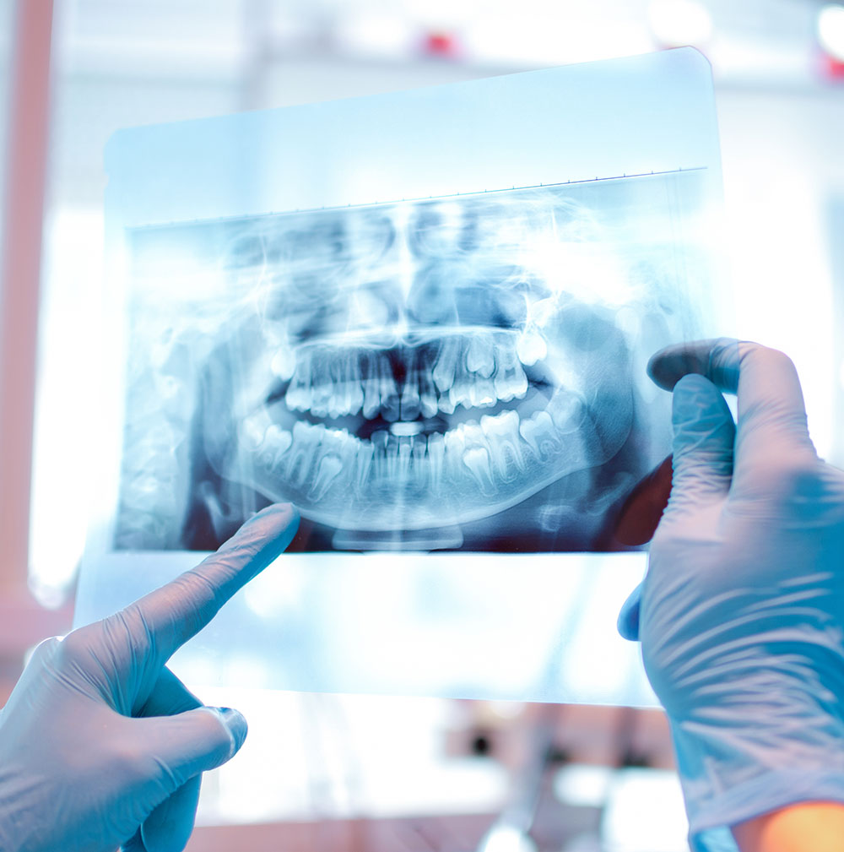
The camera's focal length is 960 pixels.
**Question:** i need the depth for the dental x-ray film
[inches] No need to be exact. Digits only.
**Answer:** 14

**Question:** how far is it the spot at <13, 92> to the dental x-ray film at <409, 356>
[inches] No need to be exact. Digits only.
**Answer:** 9

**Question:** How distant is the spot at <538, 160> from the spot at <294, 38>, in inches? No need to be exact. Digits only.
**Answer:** 5

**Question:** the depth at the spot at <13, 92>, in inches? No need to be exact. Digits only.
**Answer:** 17

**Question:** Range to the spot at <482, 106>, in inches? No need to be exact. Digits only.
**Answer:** 14

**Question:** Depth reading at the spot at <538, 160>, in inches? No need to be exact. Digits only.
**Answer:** 13

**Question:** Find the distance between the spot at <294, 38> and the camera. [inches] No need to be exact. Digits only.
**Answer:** 16

